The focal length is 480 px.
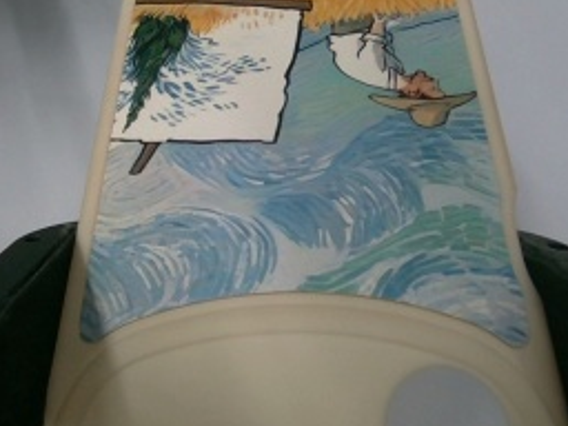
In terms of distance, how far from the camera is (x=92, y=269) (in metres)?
0.071

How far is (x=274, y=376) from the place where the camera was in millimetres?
65

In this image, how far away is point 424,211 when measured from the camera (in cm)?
7.5

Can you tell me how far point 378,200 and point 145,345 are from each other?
0.040 meters

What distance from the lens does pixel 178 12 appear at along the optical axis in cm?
9.0

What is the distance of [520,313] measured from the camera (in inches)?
2.81

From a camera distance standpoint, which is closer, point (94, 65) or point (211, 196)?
point (211, 196)

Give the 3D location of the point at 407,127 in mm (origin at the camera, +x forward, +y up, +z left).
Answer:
(80, 14, -20)

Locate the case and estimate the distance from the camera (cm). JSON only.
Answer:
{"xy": [289, 178], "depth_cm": 7.6}

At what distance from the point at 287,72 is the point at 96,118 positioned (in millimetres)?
141

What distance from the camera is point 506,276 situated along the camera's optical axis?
0.073 m

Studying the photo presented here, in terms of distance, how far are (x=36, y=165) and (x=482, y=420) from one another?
18.4 cm

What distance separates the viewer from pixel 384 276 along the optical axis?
2.80 inches

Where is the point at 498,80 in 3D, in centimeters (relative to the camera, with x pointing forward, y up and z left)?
(20.7, 5.5, -8.7)

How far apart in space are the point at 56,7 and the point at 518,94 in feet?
0.691

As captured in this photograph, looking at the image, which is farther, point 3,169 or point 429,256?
point 3,169

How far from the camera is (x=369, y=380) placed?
0.216 feet
